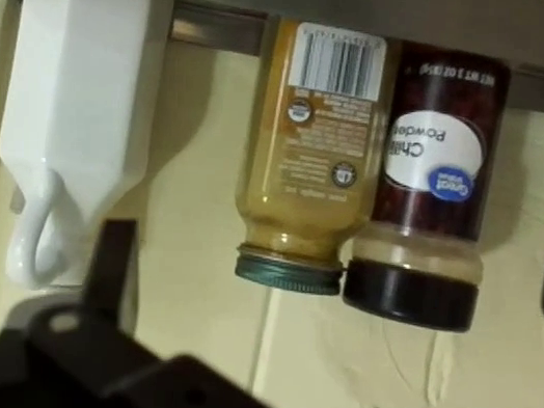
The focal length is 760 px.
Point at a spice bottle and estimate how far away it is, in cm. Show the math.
Pixel: (413, 268)
Opposite edges: (404, 322), (463, 53)
Apparent size = √((463 - 404)² + (322 - 53)²) = 275 px
Actual size ≈ 10.3 cm
Distance = focal length × actual size / apparent size = 760 × 10.3 / 275 = 28.5 cm
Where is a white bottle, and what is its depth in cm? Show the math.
Pixel: (94, 24)
Opposite edges: (2, 122), (147, 146)
Apparent size = √((147 - 2)² + (146 - 122)²) = 147 px
Actual size ≈ 5.9 cm
Distance = focal length × actual size / apparent size = 760 × 5.9 / 147 = 30.5 cm
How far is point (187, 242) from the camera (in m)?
0.354
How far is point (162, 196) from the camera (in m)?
0.352
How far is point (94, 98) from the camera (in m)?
0.294
